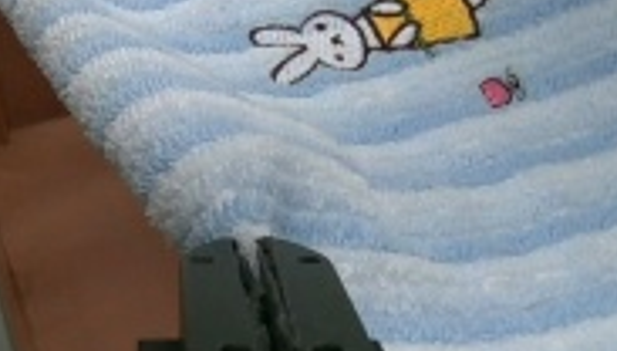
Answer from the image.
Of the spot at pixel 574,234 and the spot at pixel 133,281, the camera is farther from the spot at pixel 133,281.
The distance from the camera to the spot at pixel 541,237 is 183 mm.
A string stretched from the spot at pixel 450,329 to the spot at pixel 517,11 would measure 90 mm.
